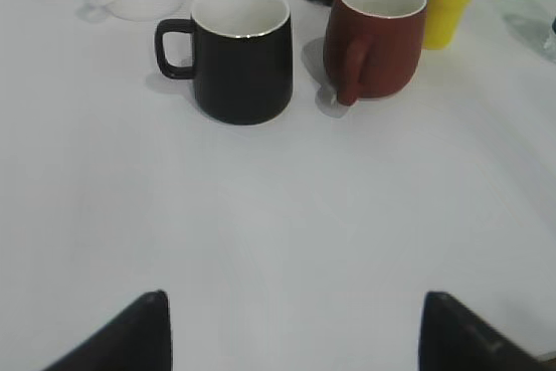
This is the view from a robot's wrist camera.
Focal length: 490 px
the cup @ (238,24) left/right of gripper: left
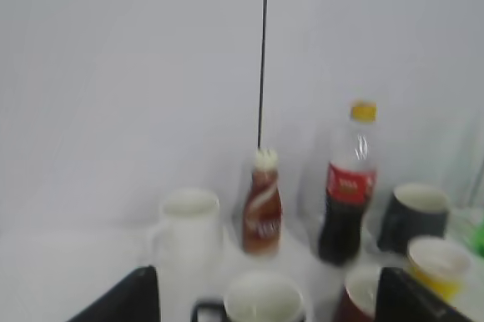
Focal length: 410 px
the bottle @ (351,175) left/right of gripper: right
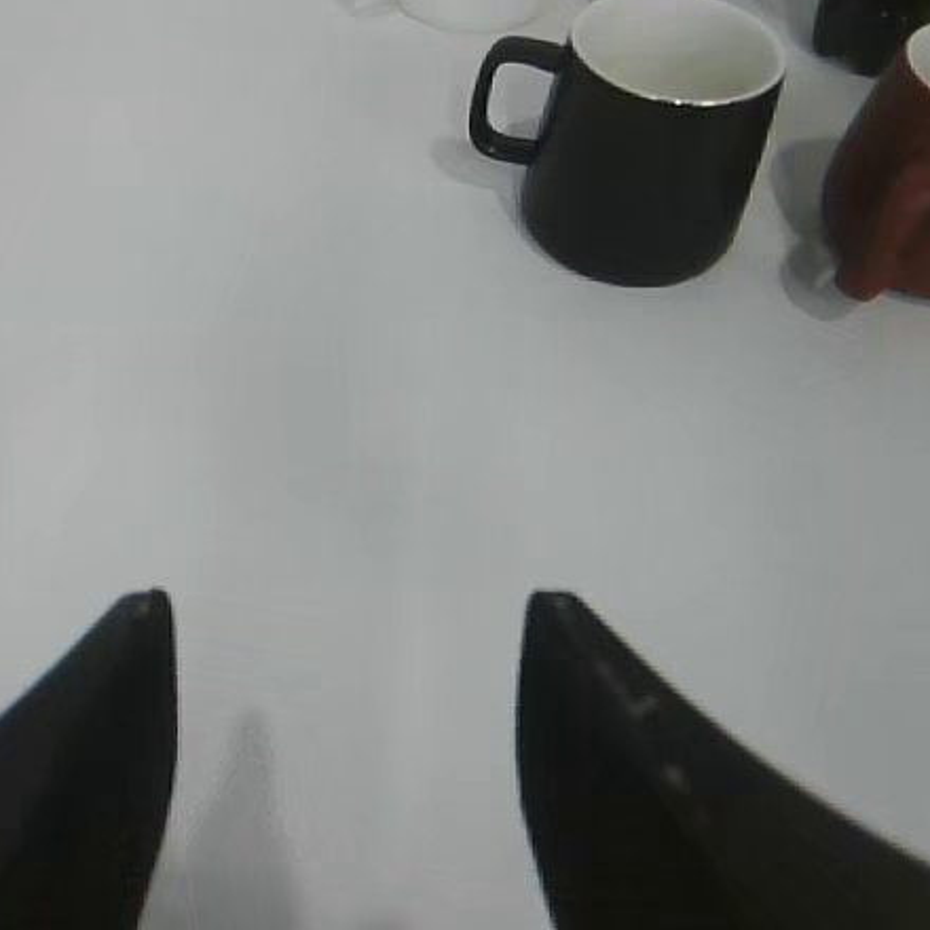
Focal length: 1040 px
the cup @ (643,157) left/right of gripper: right
